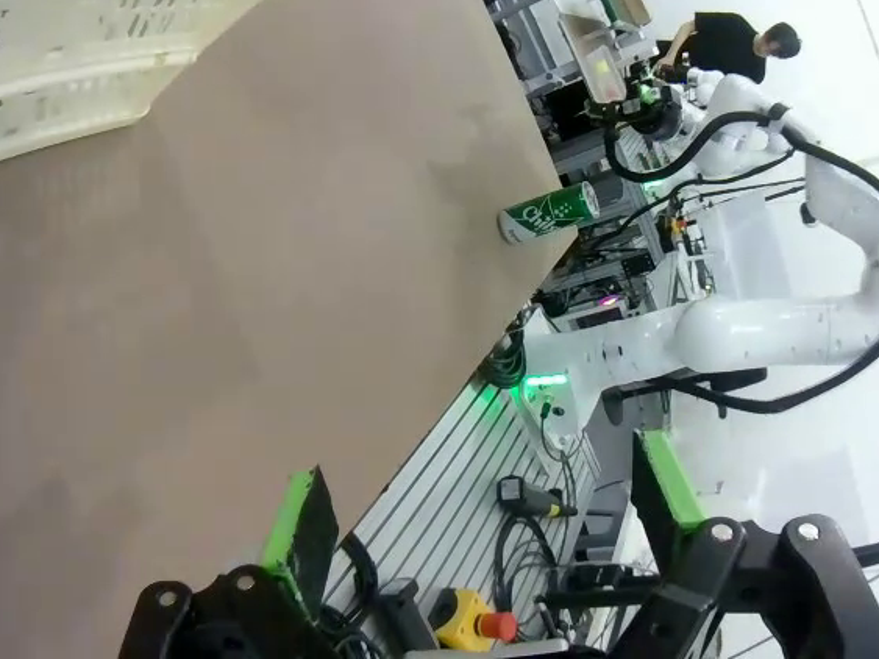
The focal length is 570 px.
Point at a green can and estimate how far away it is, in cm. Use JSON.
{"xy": [556, 210], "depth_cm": 73.8}
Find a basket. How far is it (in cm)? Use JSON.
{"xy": [44, 111], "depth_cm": 23.5}
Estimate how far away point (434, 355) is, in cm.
57.8
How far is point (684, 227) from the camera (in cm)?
260.2
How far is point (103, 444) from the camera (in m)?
0.275
